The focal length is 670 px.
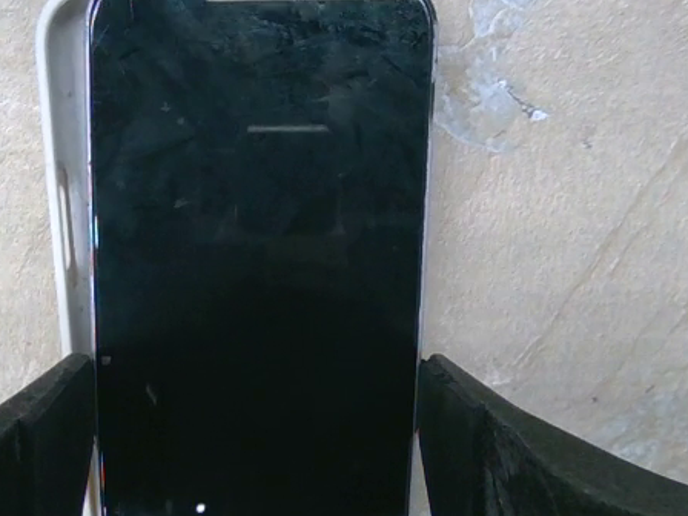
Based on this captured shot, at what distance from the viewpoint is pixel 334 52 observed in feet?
0.45

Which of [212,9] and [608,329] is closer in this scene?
[212,9]

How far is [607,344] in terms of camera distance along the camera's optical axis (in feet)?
0.58

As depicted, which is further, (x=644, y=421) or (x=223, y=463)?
(x=644, y=421)

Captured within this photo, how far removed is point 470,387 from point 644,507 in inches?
2.15

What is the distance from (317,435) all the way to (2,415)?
2.69 inches

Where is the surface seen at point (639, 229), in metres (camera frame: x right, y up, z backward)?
(0.071, 0.007, -0.172)

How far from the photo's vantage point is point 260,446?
5.69 inches

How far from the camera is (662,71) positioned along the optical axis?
165 mm

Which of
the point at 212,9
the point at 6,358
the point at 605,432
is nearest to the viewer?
the point at 212,9

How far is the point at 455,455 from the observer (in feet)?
0.39

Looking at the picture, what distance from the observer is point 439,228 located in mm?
166

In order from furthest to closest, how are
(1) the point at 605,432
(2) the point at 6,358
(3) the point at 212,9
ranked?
1. (1) the point at 605,432
2. (2) the point at 6,358
3. (3) the point at 212,9

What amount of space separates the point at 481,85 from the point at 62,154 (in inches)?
3.90

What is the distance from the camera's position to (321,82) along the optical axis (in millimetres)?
137

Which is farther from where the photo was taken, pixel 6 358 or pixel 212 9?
pixel 6 358

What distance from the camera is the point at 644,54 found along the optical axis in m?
0.16

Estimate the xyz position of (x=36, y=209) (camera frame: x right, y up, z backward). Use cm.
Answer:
(-7.4, 1.2, -15.4)

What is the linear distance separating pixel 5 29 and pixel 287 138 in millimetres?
71

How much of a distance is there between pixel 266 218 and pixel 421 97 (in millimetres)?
40

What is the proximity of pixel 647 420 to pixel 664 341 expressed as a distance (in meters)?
0.02

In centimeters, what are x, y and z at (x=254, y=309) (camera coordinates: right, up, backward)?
(-2.0, -1.1, -14.1)

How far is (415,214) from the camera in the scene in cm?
14.3
